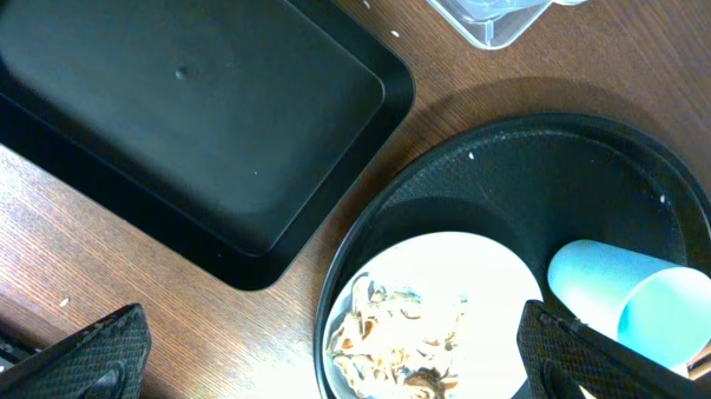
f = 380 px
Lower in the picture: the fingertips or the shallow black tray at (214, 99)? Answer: The fingertips are lower in the picture.
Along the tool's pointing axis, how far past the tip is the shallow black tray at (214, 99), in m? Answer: Close to 0.200 metres.
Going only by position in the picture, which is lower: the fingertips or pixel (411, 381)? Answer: In the picture, pixel (411, 381) appears lower than the fingertips.
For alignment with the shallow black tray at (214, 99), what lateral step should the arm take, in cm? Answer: Roughly 8.7 centimetres left.
